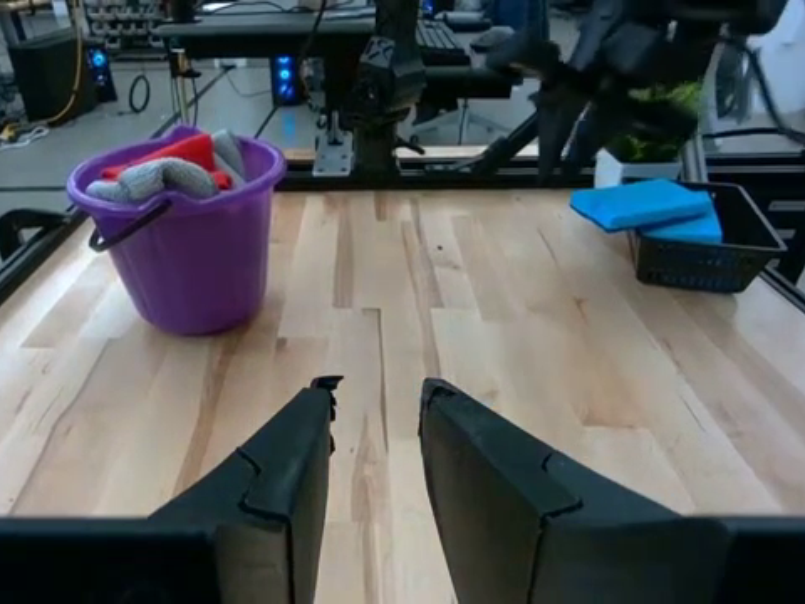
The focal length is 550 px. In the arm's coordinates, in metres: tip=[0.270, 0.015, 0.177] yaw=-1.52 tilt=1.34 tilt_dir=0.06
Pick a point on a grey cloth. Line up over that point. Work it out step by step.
Grey cloth: at (135, 177)
Where the gripper would land: below the image
Offset right in the image ~ -0.134 m
Offset up in the image ~ 0.253 m
Image right, in the arm's axes = (cos(yaw), sin(yaw)) = (cos(-1.52), sin(-1.52)) = (0.051, -0.999)
Image up, in the arm's axes = (-sin(yaw), cos(yaw)) = (0.999, 0.051)
Move = offset right * image right + offset up * image up = -0.134 * (0.051, -0.999) + 0.253 * (0.999, 0.051) = (0.246, 0.147) m
Goal = tip + move = (0.270, 0.015) + (0.246, 0.147) = (0.516, 0.162) m
Length of the move = sqrt(0.246**2 + 0.147**2) = 0.287 m
Already lined up (within 0.02 m)? 0.287 >= 0.02, so no
